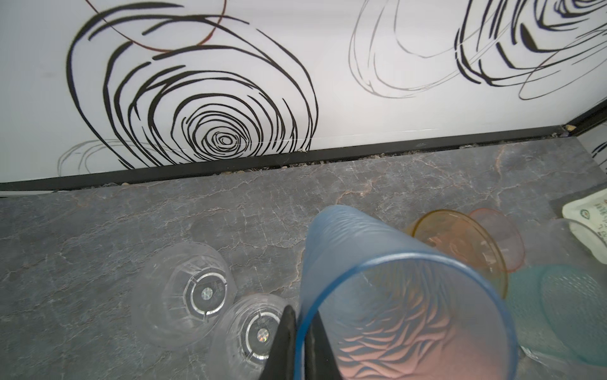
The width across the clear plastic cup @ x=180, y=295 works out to 11.4cm.
